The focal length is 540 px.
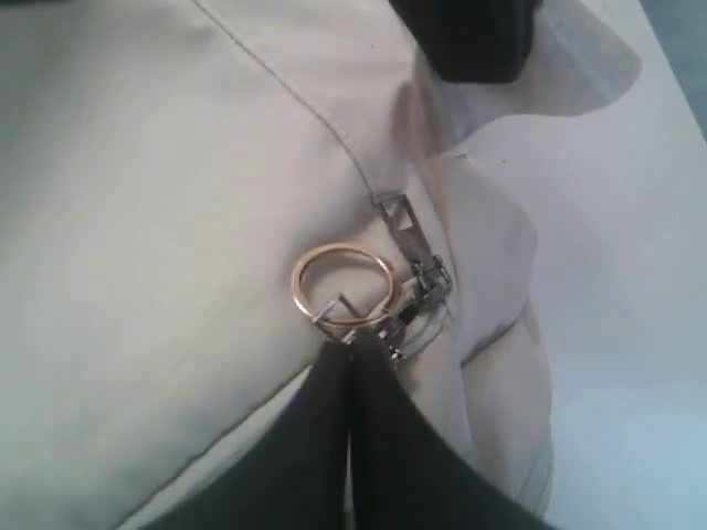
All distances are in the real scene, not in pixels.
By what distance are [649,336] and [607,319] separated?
0.043 meters

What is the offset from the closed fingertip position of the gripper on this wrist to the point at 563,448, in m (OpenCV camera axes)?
(0.158, 0.123, 0.289)

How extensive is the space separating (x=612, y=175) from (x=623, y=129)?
1.54 inches

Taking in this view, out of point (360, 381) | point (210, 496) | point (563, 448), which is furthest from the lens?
point (563, 448)

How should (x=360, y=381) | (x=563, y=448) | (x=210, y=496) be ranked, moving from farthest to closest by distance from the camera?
(x=563, y=448) > (x=360, y=381) > (x=210, y=496)

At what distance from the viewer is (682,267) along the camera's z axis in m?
0.452

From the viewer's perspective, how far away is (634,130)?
1.459 feet

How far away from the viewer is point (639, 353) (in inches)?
17.09

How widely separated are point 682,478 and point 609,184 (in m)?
0.244

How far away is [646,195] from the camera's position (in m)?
0.445

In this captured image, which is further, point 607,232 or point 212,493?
point 607,232

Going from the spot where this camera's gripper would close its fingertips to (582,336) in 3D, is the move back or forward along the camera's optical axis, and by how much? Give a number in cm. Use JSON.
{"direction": "forward", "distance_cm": 29.9}

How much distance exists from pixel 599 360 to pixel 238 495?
0.417 m

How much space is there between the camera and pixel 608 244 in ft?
1.414

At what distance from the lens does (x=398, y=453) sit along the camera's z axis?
7.6 cm

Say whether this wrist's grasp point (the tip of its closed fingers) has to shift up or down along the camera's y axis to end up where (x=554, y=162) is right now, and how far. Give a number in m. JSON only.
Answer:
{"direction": "up", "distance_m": 0.092}

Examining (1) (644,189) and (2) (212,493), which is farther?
(1) (644,189)

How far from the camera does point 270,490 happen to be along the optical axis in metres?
0.066

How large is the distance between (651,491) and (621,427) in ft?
0.193

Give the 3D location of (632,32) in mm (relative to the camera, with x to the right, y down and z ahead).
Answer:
(229, -171, 449)

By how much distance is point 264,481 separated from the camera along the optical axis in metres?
0.068

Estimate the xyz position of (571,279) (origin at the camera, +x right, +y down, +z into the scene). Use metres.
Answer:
(0.168, 0.030, 0.419)

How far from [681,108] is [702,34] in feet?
0.283

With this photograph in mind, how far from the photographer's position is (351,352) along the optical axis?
0.111m

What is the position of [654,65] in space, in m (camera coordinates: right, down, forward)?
(0.250, -0.145, 0.455)

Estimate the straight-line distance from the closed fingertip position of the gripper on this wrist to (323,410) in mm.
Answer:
33
